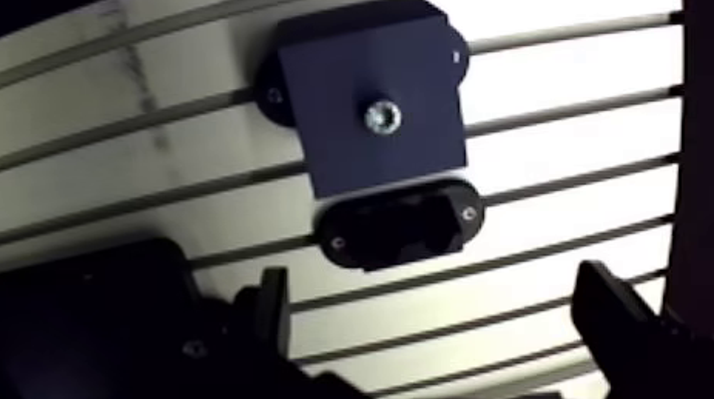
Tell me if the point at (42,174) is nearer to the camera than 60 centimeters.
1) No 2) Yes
2

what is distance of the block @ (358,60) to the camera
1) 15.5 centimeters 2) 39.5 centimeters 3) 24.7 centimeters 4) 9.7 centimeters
3

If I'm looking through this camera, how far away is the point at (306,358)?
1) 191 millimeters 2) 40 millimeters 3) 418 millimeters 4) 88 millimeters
3

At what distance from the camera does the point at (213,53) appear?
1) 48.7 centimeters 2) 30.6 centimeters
2

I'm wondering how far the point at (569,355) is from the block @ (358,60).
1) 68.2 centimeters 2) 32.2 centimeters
2

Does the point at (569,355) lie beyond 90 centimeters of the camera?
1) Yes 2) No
2

